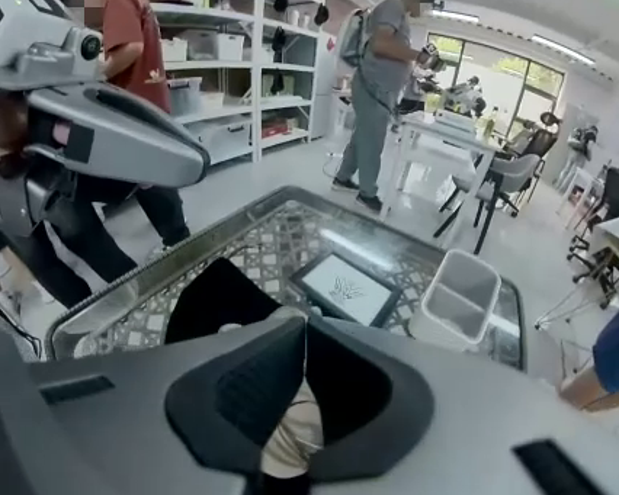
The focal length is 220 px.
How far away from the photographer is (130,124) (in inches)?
3.16

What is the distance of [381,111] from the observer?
1.161m

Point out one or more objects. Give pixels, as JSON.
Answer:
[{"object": "beige case", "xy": [289, 436]}]

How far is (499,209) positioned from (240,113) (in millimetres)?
3052

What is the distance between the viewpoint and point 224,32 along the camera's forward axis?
1.432m

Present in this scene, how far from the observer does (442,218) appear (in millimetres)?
1778

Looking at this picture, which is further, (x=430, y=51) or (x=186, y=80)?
(x=186, y=80)

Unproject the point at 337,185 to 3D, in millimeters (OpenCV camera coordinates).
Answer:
(254, -550, 1856)

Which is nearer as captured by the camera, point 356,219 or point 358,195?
point 356,219

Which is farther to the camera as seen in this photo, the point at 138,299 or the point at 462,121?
the point at 462,121

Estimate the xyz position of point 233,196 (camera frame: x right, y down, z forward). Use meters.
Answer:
(-0.621, -0.402, 1.664)

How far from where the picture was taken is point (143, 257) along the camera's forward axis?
1.125 m

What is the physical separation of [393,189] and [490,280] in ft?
4.202

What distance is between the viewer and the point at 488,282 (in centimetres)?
28.4

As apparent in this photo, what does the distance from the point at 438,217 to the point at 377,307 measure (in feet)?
6.047

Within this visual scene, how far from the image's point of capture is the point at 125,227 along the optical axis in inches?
49.02

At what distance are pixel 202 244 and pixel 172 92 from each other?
1489 mm

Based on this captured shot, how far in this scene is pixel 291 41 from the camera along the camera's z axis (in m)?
1.912
